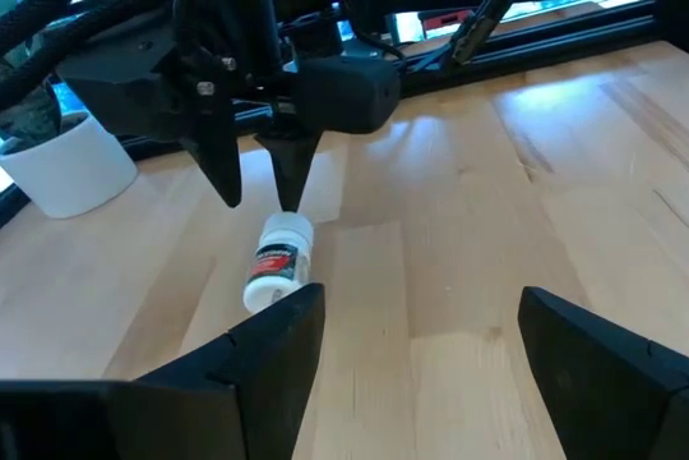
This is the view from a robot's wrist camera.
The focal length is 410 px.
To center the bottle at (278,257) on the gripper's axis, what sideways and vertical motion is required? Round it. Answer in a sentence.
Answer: It's 0.07 metres left and 0.04 metres down in the gripper's frame.
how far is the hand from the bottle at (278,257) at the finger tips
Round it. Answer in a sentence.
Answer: From the fingertips, the distance to the bottle at (278,257) comes to 0.16 metres.
